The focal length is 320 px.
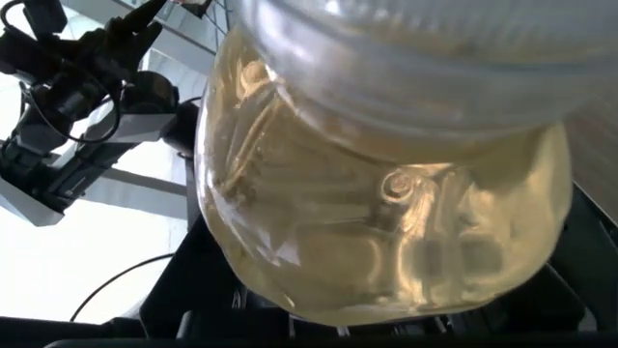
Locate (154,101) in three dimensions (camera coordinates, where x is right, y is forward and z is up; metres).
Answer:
(-0.228, 0.469, 0.107)

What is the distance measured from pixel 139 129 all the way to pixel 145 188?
131.8cm

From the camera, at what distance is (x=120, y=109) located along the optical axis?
45.1 centimetres

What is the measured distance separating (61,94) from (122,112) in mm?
71

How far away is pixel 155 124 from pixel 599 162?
0.540 meters

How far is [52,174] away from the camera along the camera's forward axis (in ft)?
1.682

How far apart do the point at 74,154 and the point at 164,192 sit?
1275mm

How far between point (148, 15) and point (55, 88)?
163mm

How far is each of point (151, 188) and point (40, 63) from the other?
1377 mm

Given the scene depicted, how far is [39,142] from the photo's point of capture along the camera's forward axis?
0.453m

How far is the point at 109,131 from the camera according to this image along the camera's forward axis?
1.519 ft

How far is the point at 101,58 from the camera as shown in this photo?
1.368ft

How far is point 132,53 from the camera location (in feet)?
1.464

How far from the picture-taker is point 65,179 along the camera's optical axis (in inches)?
20.38

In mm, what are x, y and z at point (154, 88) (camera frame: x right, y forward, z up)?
(-231, 471, 126)

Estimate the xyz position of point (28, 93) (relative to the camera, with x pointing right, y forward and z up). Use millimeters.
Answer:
(-364, 409, 103)

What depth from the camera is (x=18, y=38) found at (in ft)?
1.225

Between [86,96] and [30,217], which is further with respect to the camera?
[30,217]

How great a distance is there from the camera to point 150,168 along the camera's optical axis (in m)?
1.697

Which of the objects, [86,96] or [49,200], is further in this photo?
[49,200]
